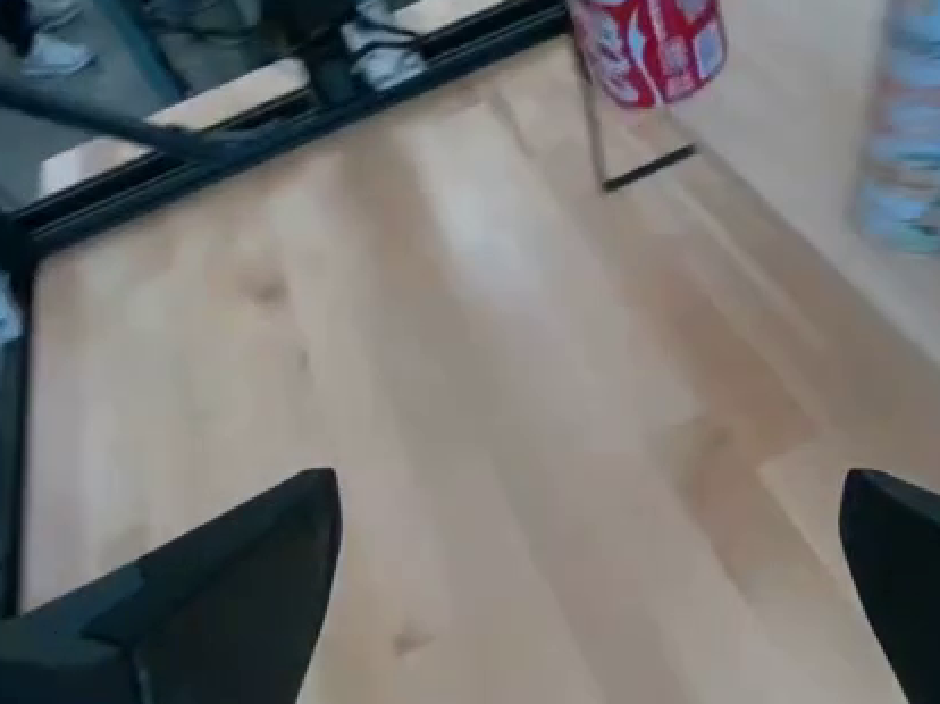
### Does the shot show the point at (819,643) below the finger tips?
Yes.

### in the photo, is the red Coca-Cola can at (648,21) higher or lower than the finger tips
Higher.

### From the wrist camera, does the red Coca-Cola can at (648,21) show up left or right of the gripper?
Right.

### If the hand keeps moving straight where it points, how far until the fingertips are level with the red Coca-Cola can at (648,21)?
Roughly 25.0 centimeters.

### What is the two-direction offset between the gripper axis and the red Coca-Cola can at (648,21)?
3.9 centimeters right, then 9.2 centimeters up.

